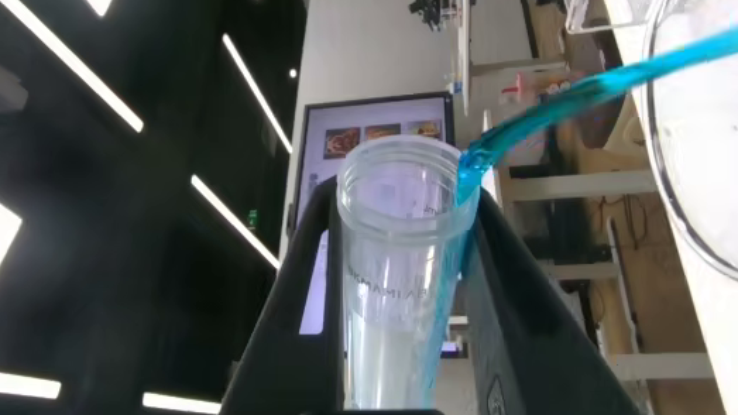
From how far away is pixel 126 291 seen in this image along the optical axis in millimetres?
3903

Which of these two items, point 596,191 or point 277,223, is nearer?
point 596,191

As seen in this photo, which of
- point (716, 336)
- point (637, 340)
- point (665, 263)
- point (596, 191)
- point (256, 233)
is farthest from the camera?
point (256, 233)

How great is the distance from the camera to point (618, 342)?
2.420 metres

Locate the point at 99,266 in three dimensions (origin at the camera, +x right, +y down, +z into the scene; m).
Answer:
(-2.229, 0.484, 3.700)

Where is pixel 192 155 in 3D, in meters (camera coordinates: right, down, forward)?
(-1.863, -0.543, 4.774)

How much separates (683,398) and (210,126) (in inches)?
186.75

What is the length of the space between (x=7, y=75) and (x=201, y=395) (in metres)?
3.252

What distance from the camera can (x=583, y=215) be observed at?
2.905 m

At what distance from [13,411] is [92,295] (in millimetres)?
921

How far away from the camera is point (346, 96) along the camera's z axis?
396.8 cm

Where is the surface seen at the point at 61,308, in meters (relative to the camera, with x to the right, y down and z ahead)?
(-2.333, 0.765, 3.376)

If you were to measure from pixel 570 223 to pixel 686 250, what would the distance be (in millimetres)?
2795

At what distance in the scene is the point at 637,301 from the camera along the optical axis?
7.089 ft

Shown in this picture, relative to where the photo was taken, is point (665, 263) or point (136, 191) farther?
point (136, 191)

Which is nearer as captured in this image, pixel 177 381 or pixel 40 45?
pixel 40 45

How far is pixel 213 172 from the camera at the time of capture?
505.1cm

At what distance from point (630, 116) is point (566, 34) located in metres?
2.086

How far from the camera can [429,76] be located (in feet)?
12.667

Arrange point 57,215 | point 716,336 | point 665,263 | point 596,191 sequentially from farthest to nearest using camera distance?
point 57,215, point 665,263, point 596,191, point 716,336

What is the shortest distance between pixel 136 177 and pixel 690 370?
13.770 ft

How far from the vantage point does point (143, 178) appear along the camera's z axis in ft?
13.703

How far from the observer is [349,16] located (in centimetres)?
438.9
